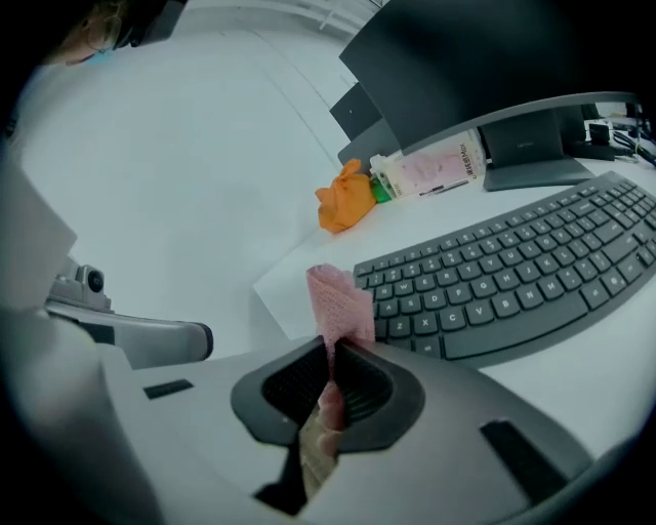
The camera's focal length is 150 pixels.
Need depth of the spot at pixel column 425, row 286 from the camera. Round it. Answer in a sentence.
In this image, the depth of the spot at pixel column 425, row 286 is roughly 12 centimetres.
Need the farther of the spot at pixel column 350, row 203 and the spot at pixel column 282, row 164 from the camera. Answer in a sentence.
Given the spot at pixel column 350, row 203 and the spot at pixel column 282, row 164, the farther one from the lens is the spot at pixel column 282, row 164.
Where in the image do you see the pink cloth, and how far from the camera (in centimetres)?
column 338, row 300, 10 centimetres
